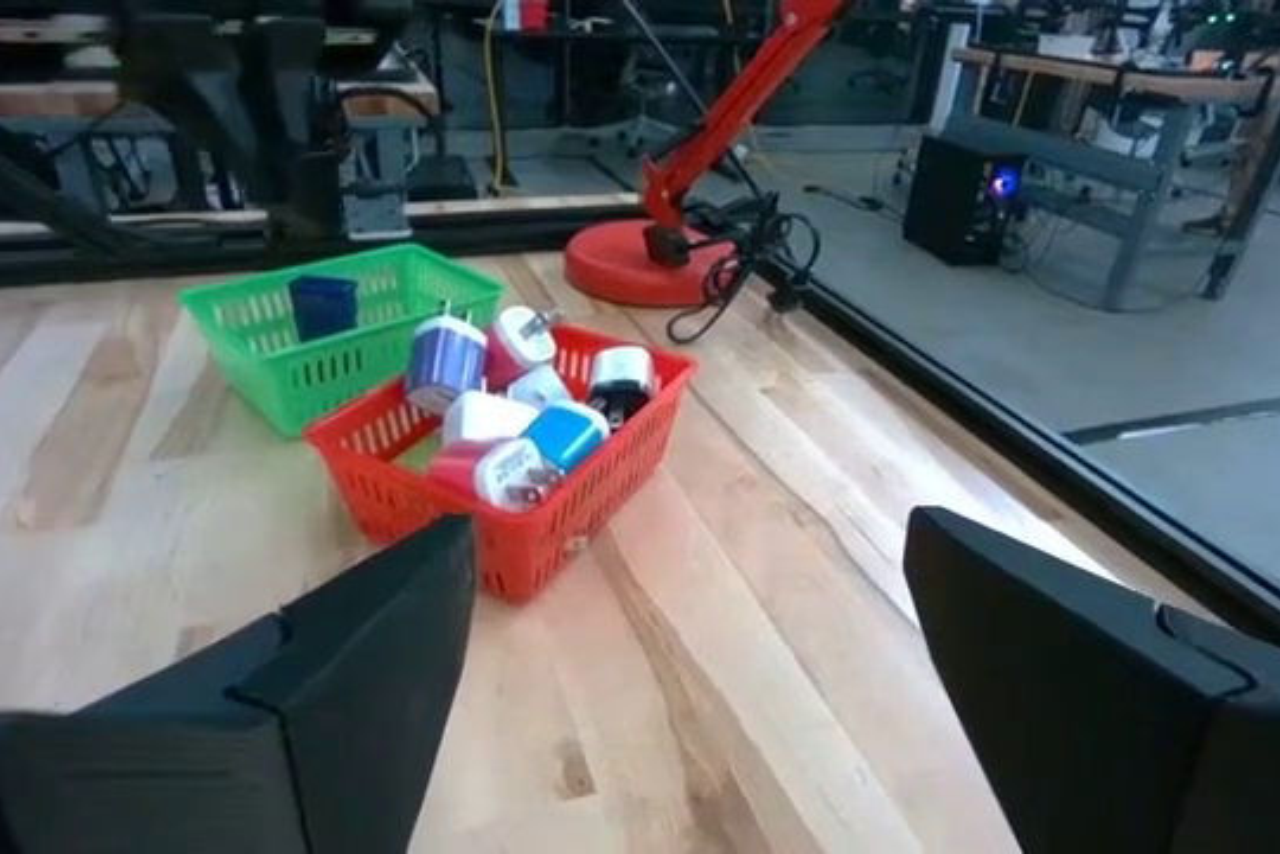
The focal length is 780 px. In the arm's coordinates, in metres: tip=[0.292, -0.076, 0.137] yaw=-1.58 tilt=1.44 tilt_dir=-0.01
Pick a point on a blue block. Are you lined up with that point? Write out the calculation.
Blue block: at (323, 302)
Going straight down, the gripper lands: below the image
Offset right in the image: about -0.192 m
Offset up in the image: about 0.328 m
Image right, in the arm's axes = (cos(yaw), sin(yaw)) = (cos(-1.58), sin(-1.58)) = (-0.009, -1.000)
Image up, in the arm's axes = (-sin(yaw), cos(yaw)) = (1.000, -0.009)
Move = offset right * image right + offset up * image up = -0.192 * (-0.009, -1.000) + 0.328 * (1.000, -0.009) = (0.330, 0.189) m
Target = tip + move = (0.292, -0.076) + (0.330, 0.189) = (0.622, 0.113) m
Distance to move = sqrt(0.330^2 + 0.189^2) = 0.380 m
Lined up (within 0.02 m)? 0.380 >= 0.02, so no
